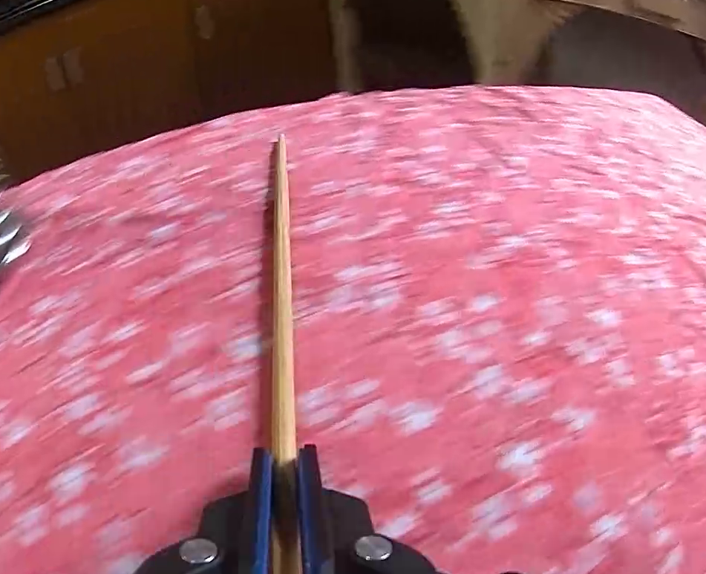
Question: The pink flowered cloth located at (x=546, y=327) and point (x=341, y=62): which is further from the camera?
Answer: Point (x=341, y=62).

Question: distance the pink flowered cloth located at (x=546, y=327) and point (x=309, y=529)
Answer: 11.5cm.

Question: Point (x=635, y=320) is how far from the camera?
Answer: 16.0cm.

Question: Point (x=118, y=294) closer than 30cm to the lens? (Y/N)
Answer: Y.

